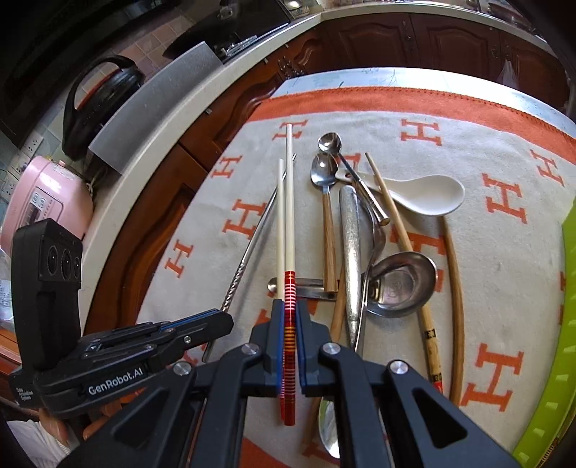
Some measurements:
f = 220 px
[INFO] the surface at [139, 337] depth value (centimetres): 13.5
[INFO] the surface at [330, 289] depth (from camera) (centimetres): 15.0
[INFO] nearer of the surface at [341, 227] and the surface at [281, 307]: surface at [281, 307]
